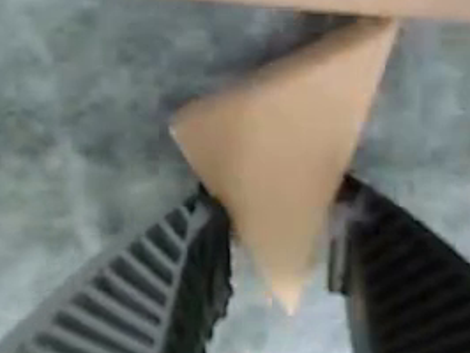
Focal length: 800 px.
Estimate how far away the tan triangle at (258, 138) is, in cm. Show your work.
True size ≈ 2.5 cm
Opposite edges: (178, 111), (347, 168)
Apparent size = √((347 − 178)² + (168 − 111)²) = 178 px
Distance = focal length × true size ÷ apparent size = 800 × 2.5 ÷ 178 = 11.2 cm
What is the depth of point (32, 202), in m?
0.11
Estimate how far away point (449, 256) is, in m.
0.10
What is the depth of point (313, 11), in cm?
11.2
